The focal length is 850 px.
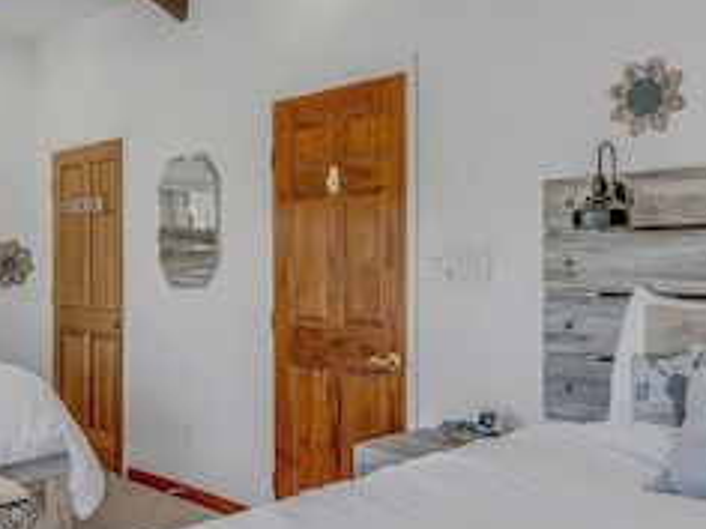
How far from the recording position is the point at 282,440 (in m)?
3.84

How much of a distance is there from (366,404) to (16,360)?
3.20 metres

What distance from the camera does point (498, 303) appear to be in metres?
3.07

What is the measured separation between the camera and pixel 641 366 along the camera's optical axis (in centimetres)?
219

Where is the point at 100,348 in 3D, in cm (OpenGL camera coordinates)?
(-153, -51, -514)

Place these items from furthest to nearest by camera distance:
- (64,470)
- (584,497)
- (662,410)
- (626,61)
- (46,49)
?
(46,49)
(64,470)
(626,61)
(662,410)
(584,497)

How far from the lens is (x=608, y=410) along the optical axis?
2.59 metres

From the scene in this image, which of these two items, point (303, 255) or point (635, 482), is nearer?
point (635, 482)

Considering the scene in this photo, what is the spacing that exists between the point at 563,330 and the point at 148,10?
3.00 meters

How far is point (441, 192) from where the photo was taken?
3.23 meters

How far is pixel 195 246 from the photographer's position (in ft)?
14.3

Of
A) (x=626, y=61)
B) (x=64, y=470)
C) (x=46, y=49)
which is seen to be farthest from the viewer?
(x=46, y=49)

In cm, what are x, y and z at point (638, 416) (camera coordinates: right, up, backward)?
(72, -39, -216)

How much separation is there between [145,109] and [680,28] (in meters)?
3.01

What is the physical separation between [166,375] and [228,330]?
625mm

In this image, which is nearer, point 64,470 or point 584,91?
point 584,91

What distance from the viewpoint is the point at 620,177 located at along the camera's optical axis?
271 cm

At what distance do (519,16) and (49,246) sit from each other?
3.78 m

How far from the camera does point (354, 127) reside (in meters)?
3.57

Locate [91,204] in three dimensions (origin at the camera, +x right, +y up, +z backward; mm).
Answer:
(-1591, 362, -5151)

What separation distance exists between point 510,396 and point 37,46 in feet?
13.7

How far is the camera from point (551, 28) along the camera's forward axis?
2899mm

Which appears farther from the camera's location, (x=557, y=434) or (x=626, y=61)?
(x=626, y=61)
